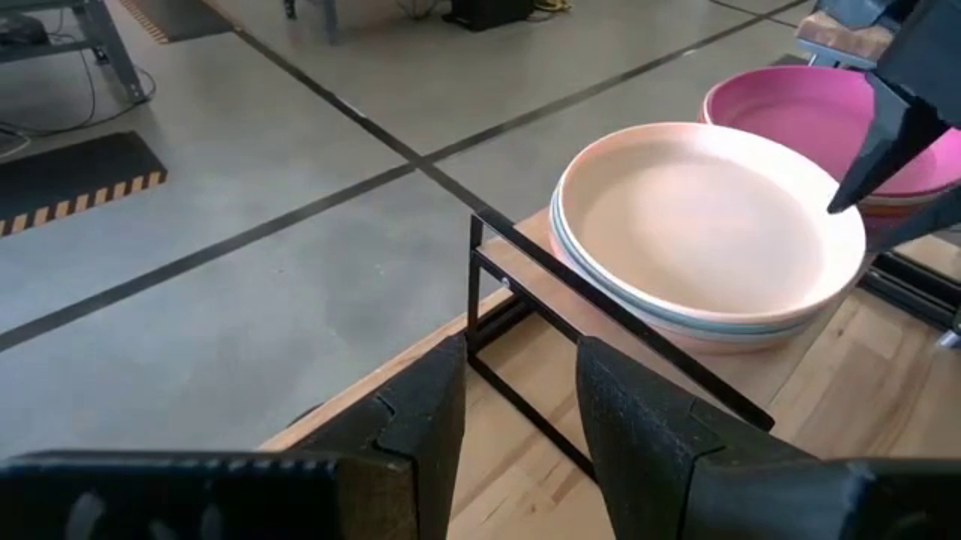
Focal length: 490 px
With 0.42 metres more along my pointing direction, would I still be short of the peach plate at (695,219)? Return a boolean. False
What's the lateral misalignment of the peach plate at (695,219) relative to the jaws? (Unit: meters) Just the number. Use signs: + is right. 0.138
